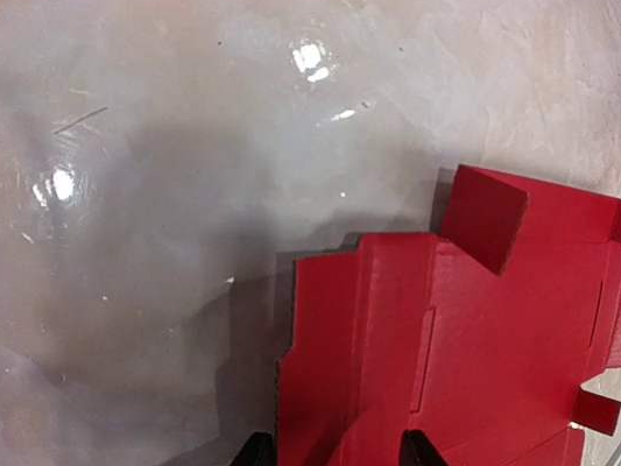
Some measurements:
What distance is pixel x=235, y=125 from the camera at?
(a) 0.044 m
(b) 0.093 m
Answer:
b
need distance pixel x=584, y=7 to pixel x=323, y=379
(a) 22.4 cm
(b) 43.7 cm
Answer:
a
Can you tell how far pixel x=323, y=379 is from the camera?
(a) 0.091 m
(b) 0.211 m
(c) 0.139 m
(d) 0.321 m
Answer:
a
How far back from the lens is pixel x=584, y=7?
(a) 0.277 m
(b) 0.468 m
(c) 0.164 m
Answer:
c
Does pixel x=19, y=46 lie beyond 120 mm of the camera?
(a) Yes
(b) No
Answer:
b
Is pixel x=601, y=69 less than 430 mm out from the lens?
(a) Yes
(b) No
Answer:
a
